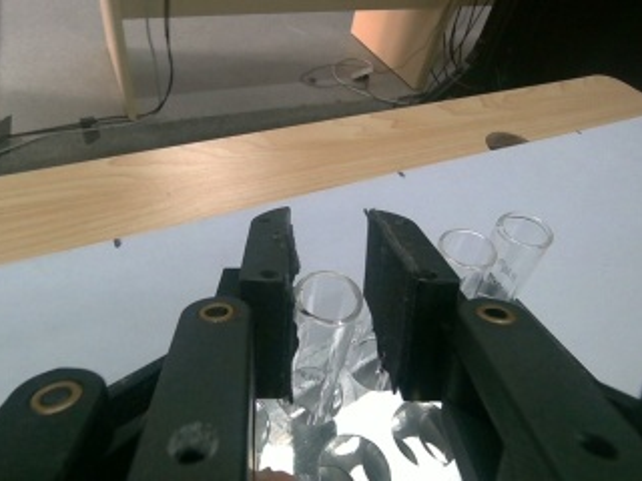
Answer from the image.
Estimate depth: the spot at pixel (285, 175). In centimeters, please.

33.5 cm

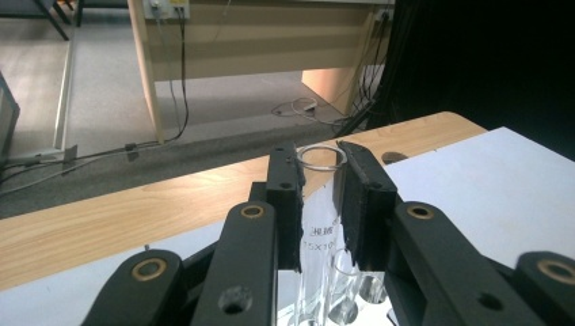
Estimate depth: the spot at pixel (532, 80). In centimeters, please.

98.0 cm

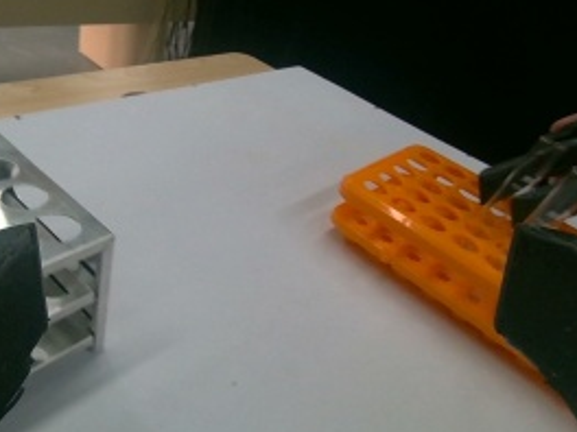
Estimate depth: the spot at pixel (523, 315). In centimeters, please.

9.3 cm

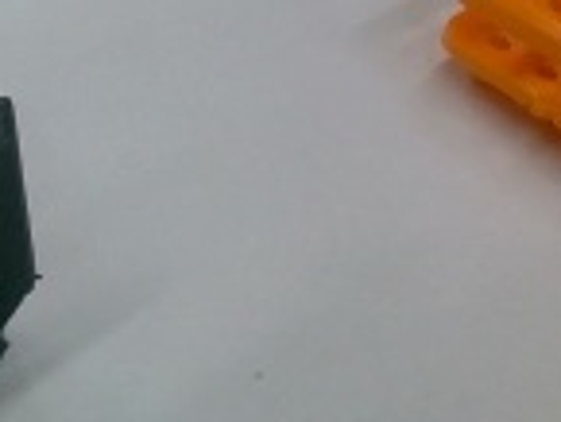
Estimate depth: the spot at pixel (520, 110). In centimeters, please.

32.1 cm

